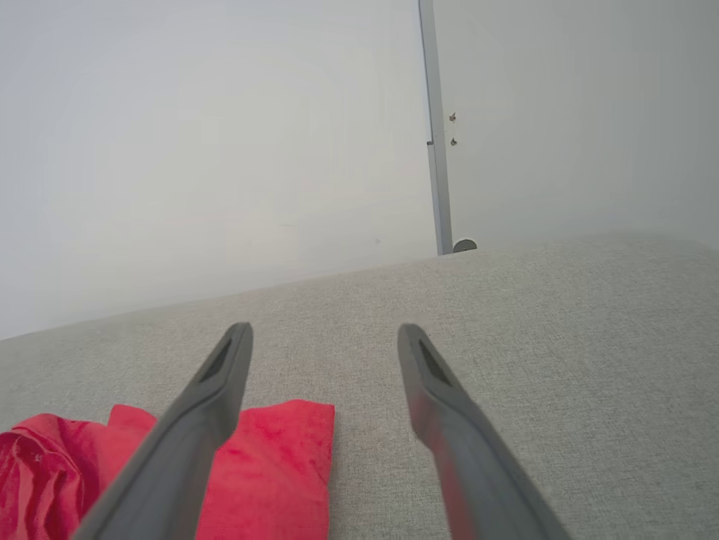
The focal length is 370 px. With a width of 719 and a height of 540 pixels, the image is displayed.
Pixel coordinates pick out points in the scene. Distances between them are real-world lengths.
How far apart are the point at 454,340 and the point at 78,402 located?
0.36 metres

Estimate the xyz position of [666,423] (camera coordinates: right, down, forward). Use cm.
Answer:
(18.0, 9.0, 22.2)

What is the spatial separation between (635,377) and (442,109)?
0.47 meters

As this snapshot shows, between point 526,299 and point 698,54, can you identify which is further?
point 698,54

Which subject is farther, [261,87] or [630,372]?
[261,87]

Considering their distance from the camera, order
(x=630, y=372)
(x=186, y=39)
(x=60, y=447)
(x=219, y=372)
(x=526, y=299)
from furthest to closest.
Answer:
(x=186, y=39) → (x=526, y=299) → (x=630, y=372) → (x=60, y=447) → (x=219, y=372)

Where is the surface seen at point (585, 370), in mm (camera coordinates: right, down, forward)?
(155, 70, 265)

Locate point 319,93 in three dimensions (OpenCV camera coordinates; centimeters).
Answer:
(-6.2, -26.6, 57.6)

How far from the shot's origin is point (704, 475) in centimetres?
19.4

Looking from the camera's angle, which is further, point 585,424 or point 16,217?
point 16,217

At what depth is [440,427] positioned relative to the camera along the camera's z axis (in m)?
0.08

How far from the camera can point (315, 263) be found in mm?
687

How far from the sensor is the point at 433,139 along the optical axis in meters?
0.61

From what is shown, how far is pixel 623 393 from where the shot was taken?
0.801 feet

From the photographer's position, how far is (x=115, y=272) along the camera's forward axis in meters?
0.69

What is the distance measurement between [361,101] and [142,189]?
399 millimetres

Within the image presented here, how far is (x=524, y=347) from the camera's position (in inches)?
11.53

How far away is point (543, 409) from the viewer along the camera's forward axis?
24.2cm

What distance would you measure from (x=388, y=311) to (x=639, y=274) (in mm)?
229

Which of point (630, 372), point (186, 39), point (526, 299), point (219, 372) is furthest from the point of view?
point (186, 39)

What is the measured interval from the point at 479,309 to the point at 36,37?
0.74 m

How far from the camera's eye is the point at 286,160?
0.61 metres

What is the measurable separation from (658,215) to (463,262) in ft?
1.66
